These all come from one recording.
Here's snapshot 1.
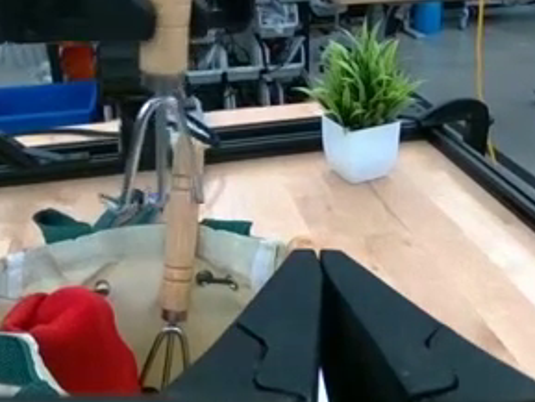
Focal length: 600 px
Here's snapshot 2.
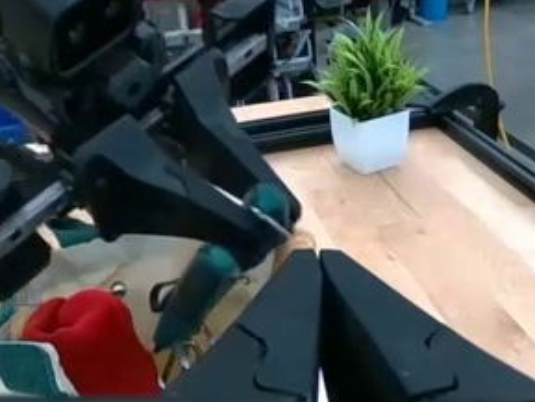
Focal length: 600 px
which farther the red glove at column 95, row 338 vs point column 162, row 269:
Point column 162, row 269.
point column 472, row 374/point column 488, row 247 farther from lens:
Point column 488, row 247.
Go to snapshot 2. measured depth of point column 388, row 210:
608 millimeters.
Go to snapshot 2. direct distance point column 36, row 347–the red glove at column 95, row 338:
31 millimeters.
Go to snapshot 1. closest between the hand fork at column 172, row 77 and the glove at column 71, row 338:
The hand fork.
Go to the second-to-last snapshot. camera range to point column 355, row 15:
2717 millimeters.
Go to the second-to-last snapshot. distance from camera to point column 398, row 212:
623 millimeters.
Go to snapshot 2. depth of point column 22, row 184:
239 millimeters.
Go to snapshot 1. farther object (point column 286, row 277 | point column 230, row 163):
Point column 230, row 163.
